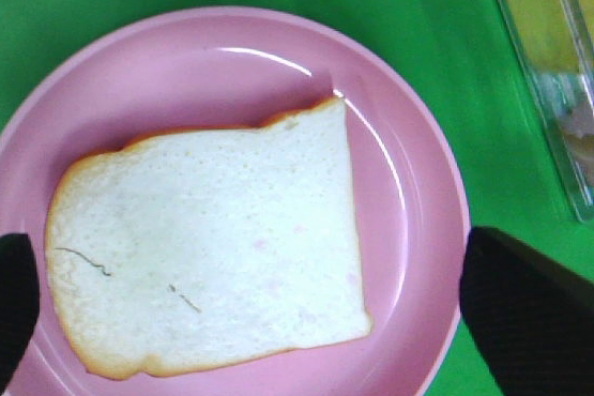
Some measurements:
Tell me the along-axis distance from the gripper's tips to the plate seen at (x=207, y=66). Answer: 13.1 cm.
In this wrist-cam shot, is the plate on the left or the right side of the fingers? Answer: Left.
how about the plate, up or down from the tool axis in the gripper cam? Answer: Up.
